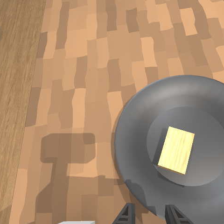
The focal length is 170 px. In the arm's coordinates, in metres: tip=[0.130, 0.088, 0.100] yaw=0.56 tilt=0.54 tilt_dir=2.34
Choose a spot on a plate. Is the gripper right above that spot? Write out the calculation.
Plate: pixel (216, 155)
Spot straight below the gripper: (151, 199)
Error right in the picture ≈ 0.076 m
Error up in the picture ≈ 0.048 m
Picture right, in the arm's axes = (cos(yaw), sin(yaw)) = (cos(0.56), sin(0.56)) = (0.847, 0.531)
Picture up, in the arm's axes = (-sin(yaw), cos(yaw)) = (-0.531, 0.847)
Move = error right · picture right + error up · picture up = 0.076 · (0.847, 0.531) + 0.048 · (-0.531, 0.847) = (0.039, 0.081) m
Goal = tip + move = (0.130, 0.088) + (0.039, 0.081) = (0.169, 0.169) m
Distance to move = √(0.039² + 0.081²) = 0.090 m
Lined up (within 0.02 m)? 0.090 ≥ 0.02, so no
